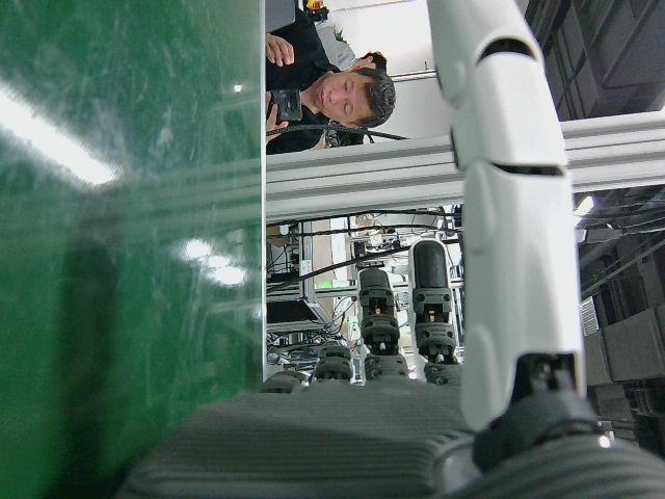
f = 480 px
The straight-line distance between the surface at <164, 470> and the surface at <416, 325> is 226mm.
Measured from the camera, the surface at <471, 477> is 76mm away.
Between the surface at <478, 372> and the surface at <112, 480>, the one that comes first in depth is the surface at <478, 372>.
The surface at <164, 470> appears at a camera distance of 90mm.
